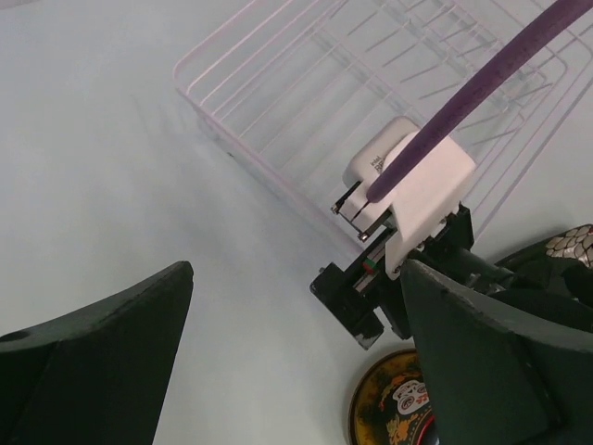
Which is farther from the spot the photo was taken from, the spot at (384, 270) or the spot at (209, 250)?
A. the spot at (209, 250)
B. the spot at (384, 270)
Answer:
A
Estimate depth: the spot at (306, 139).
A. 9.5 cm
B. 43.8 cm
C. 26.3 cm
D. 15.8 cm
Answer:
B
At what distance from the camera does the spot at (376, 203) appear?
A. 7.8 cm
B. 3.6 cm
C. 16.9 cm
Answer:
C
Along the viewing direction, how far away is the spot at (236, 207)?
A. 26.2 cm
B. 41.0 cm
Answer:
B
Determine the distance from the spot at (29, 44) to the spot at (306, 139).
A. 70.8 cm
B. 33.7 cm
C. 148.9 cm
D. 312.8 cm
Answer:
B
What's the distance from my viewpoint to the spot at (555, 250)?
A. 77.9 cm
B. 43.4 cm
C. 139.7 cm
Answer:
B
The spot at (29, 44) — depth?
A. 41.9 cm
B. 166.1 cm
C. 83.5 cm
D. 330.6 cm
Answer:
A
